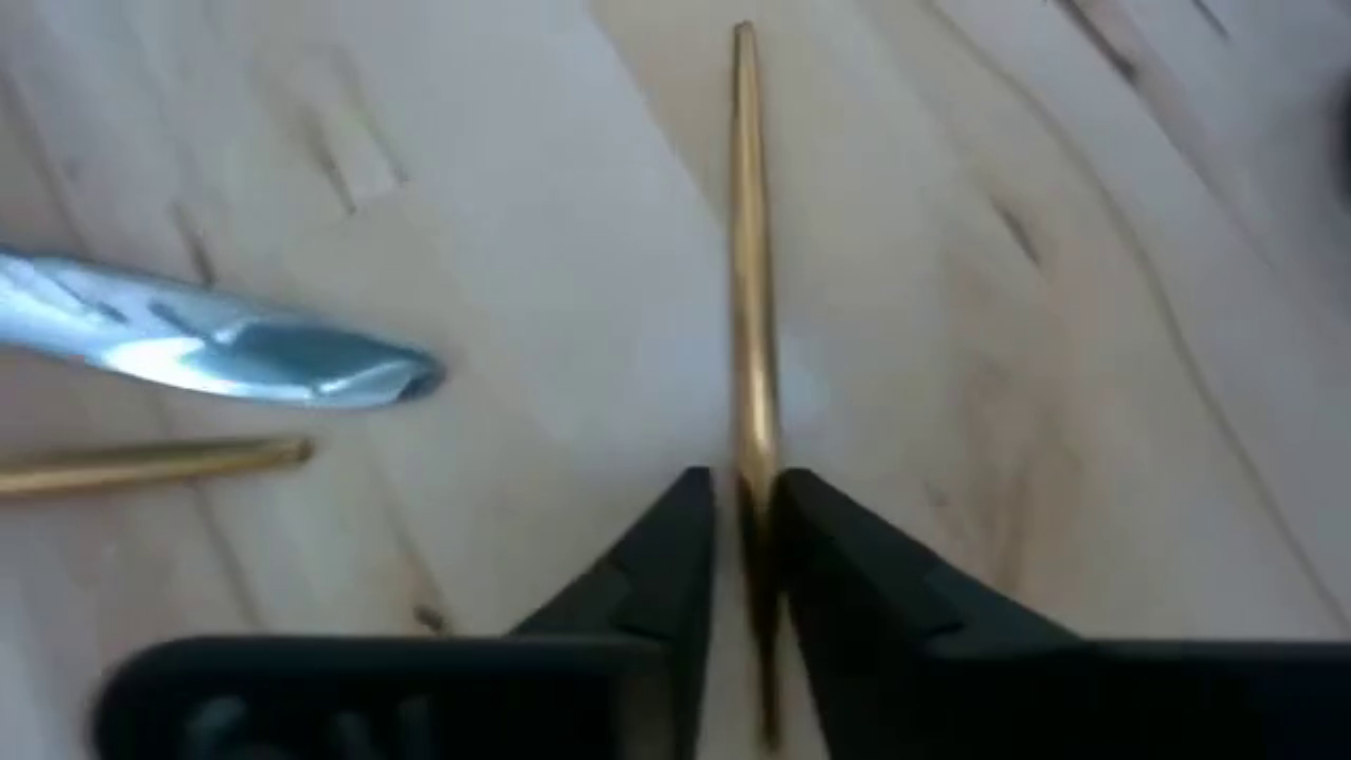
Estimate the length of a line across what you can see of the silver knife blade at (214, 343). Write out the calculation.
Actual span: about 1.3 cm
Edges: (204, 391), (225, 295)
Span in the image = sqrt((225 - 204)^2 + (391 - 295)^2) = 98 px
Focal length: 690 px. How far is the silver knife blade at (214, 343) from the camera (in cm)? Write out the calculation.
Depth = focal length * actual span / span in the image = 690 * 1.3 / 98 = 9.2 cm
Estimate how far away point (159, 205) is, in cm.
9.6
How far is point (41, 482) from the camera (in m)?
0.092
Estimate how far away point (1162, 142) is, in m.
0.100
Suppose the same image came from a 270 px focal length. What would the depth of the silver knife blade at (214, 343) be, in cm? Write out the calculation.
Depth = focal length * actual span / span in the image = 270 * 1.3 / 98 = 3.6 cm
